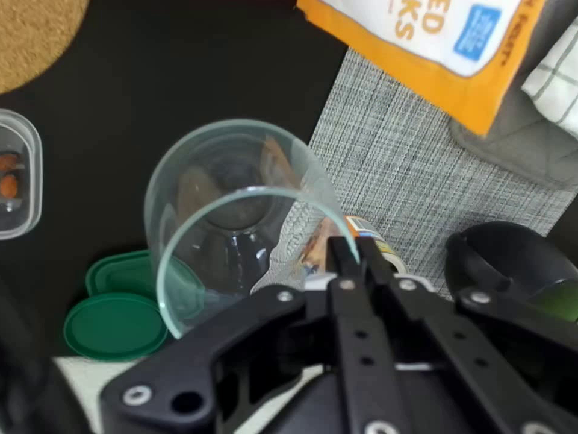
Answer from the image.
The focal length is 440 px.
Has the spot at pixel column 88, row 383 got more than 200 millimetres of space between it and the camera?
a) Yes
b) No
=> a)
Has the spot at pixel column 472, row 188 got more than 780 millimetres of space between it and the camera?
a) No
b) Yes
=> a)
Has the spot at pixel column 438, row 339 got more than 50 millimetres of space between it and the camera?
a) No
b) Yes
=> b)
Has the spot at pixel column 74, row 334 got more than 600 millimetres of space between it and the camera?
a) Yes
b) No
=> b)
